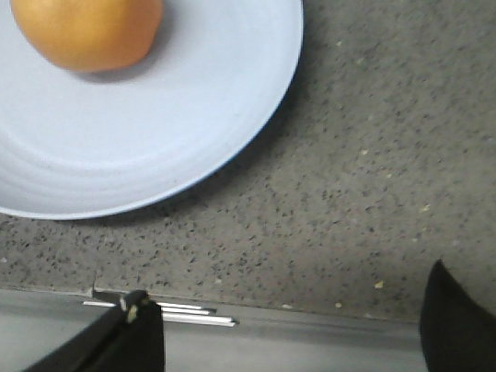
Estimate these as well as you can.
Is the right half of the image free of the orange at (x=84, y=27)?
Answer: Yes
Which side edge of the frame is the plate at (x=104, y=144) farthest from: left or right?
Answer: Right
